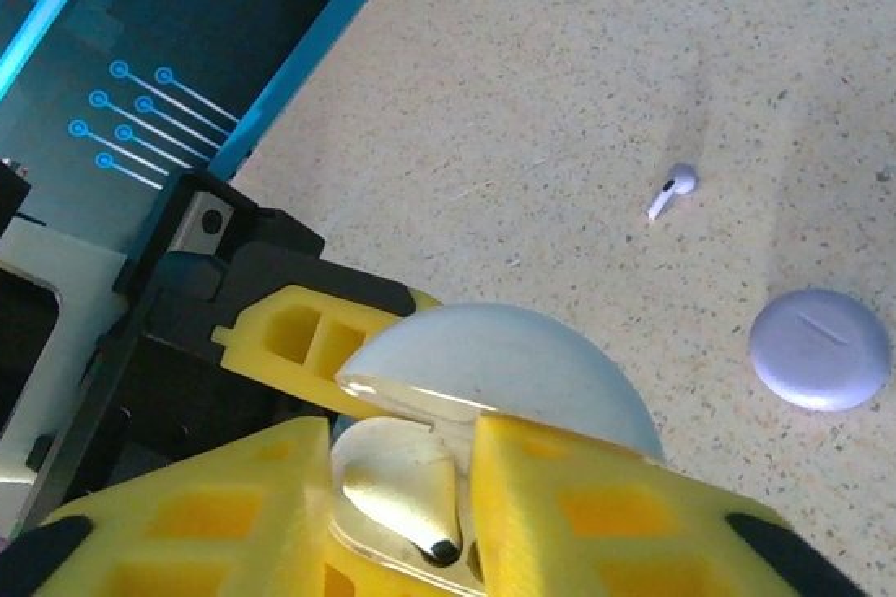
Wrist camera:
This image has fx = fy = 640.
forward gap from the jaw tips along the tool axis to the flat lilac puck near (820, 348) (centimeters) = 13.5
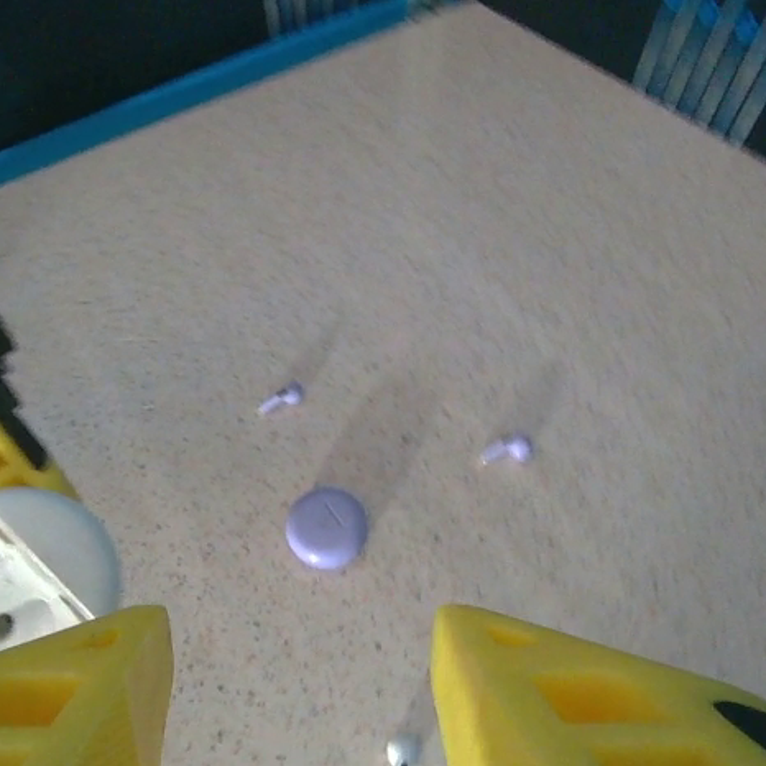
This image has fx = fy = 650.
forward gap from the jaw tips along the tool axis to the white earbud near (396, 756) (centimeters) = 14.4
